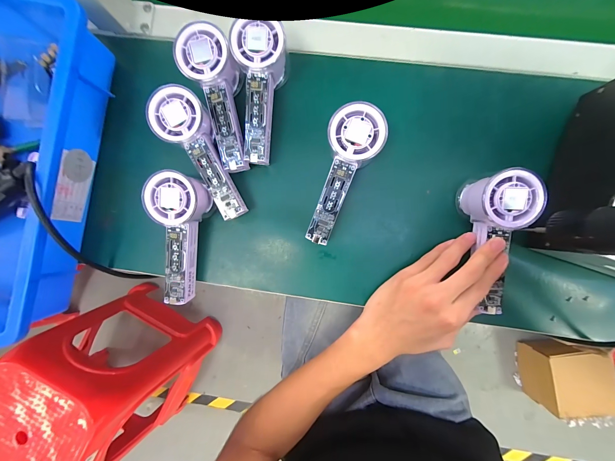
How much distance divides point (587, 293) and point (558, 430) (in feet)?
3.83

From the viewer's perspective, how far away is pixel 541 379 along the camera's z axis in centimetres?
93.8

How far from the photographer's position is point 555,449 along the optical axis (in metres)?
1.00

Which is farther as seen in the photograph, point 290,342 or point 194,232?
point 290,342

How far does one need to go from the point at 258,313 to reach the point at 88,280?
801 mm

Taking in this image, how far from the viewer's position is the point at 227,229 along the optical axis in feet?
1.05

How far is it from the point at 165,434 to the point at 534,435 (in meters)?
1.84

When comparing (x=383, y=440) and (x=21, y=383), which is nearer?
(x=383, y=440)

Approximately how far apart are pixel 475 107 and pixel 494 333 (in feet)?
3.51

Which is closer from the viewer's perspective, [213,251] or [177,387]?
[213,251]

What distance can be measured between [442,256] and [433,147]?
0.453ft

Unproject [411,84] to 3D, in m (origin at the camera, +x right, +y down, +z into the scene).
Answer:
(0.124, -0.174, 0.311)

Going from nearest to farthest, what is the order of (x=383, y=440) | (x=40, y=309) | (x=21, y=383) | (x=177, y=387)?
1. (x=40, y=309)
2. (x=383, y=440)
3. (x=21, y=383)
4. (x=177, y=387)

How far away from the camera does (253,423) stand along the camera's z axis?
341mm

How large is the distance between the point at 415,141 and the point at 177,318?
1.03 metres

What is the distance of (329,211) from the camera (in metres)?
0.28

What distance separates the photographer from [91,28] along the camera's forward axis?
330mm

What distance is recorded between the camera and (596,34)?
123.9 centimetres

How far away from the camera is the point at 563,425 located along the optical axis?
97.1cm

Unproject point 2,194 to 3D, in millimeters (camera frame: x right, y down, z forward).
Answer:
(-345, -41, 293)

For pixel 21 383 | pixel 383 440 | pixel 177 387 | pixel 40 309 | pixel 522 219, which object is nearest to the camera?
pixel 522 219

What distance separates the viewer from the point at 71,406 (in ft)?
2.10

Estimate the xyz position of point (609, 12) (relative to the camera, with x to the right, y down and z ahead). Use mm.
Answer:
(1362, -986, 1172)
